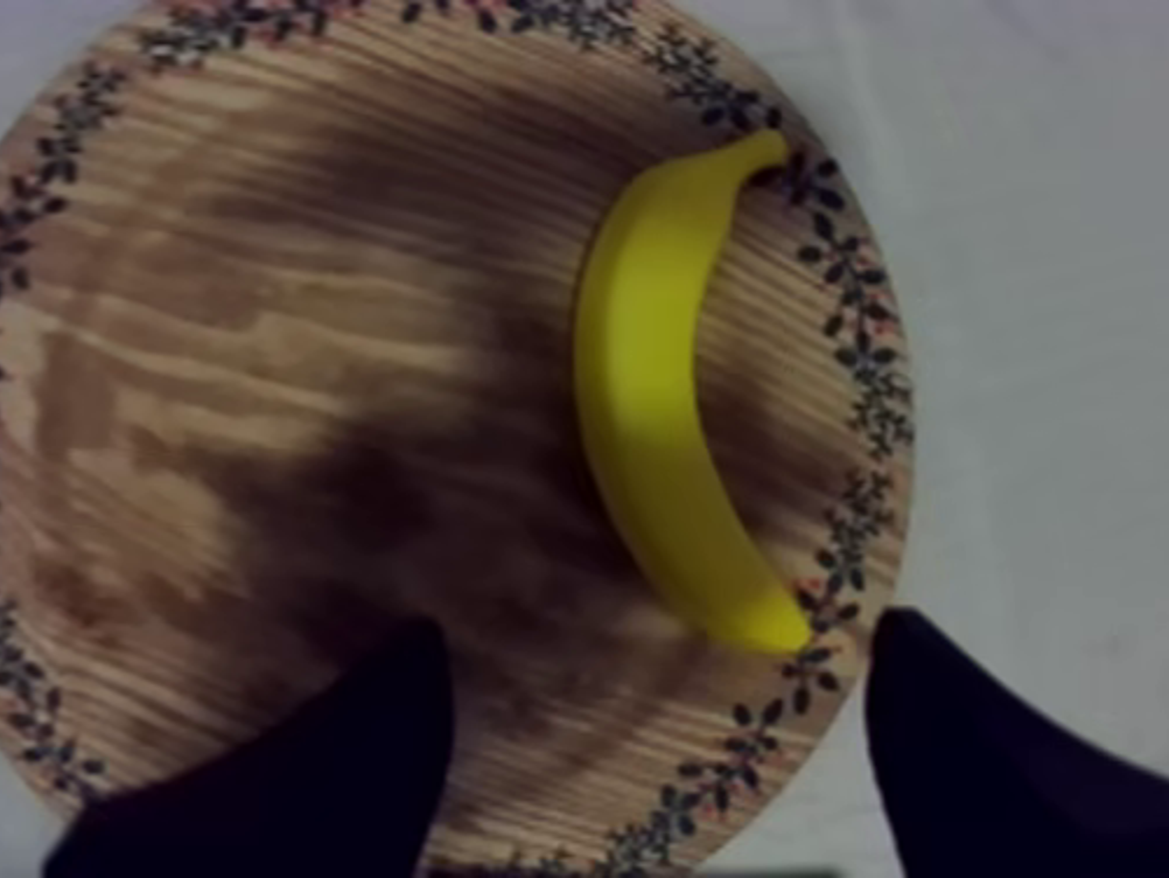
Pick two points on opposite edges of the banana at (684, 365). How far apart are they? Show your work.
Actual size: about 12.5 cm
Opposite edges: (675, 159), (697, 626)
Apparent size = sqrt((697 - 675)^2 + (626 - 159)^2) = 468 px
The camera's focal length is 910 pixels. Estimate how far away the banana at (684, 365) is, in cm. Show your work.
Distance from the camera = focal length * actual size / apparent size = 910 * 12.5 / 468 = 24.3 cm
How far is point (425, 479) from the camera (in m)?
0.240
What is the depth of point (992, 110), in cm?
28.5
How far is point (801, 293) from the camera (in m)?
0.260
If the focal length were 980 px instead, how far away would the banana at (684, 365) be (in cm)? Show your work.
Distance from the camera = focal length * actual size / apparent size = 980 * 12.5 / 468 = 26.2 cm
